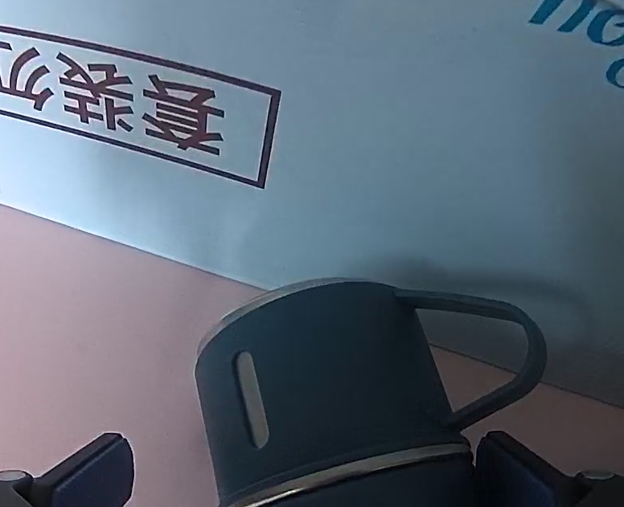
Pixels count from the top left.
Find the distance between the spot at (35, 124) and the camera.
16.8 cm

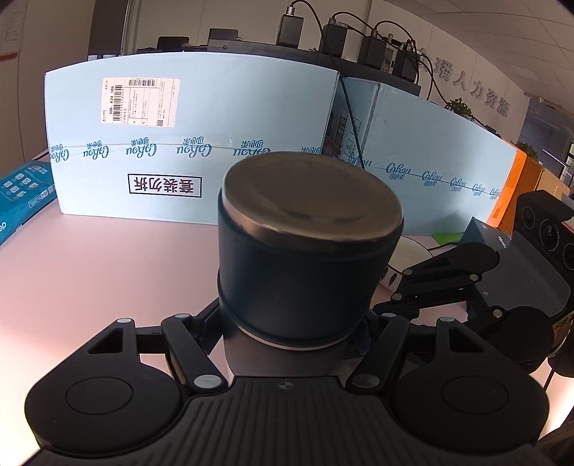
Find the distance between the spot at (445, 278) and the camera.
18.0 cm

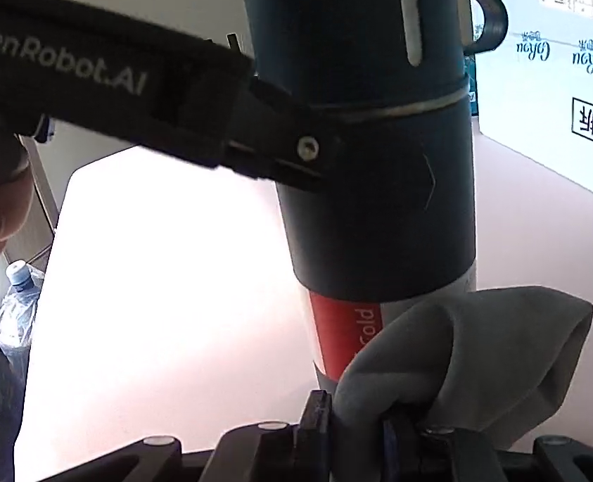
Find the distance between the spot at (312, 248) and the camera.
15.6 cm

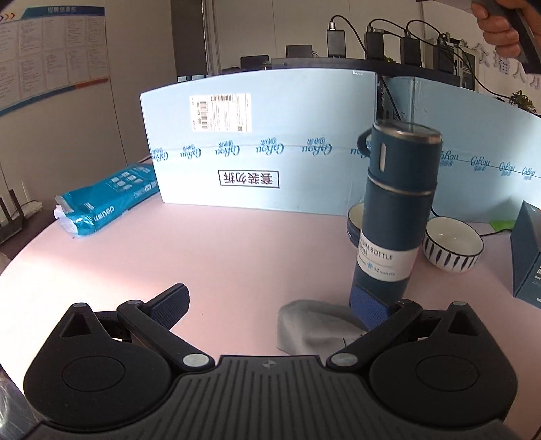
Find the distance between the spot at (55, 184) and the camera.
127.7 cm

